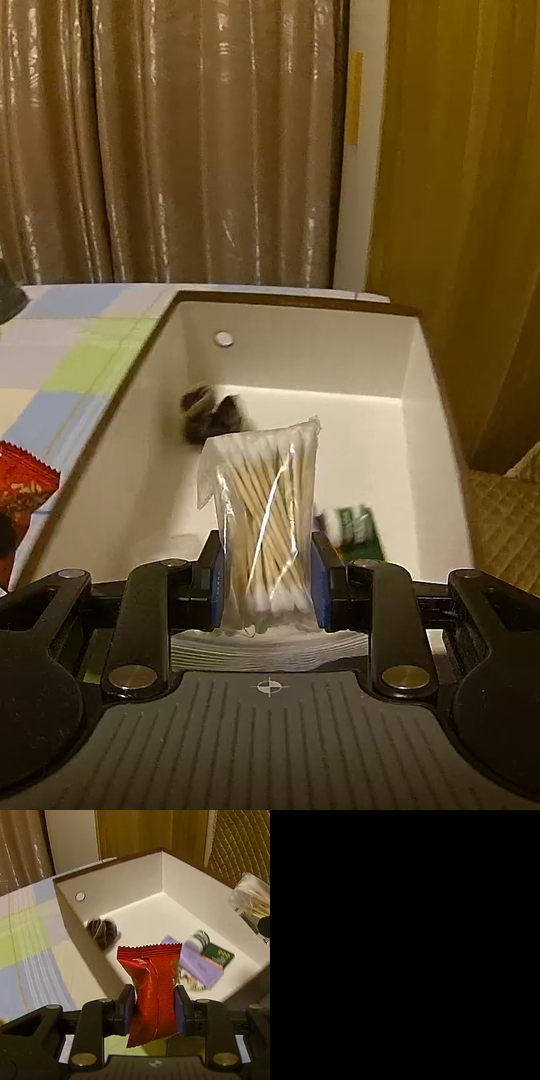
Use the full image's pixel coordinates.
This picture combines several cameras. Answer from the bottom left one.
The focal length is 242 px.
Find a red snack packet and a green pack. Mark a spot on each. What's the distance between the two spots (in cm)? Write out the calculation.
Red snack packet: pixel (155, 990), depth ≈ 14.2 cm
Green pack: pixel (220, 956), depth ≈ 40.5 cm
Gap across the image ≈ 11.3 cm
Depth gap = 40.5 - 14.2 = 26.3 cm
Straight-line distance = sqrt(gap across the image^2 + depth gap^2) = sqrt(11.3^2 + 26.3^2) = 28.6 cm
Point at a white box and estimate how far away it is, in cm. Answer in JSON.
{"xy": [128, 883], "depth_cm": 49.7}
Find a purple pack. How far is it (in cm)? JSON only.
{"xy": [201, 966], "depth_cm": 37.6}
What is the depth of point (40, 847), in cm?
131.4
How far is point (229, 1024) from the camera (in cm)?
8.1
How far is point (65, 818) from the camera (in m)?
0.912
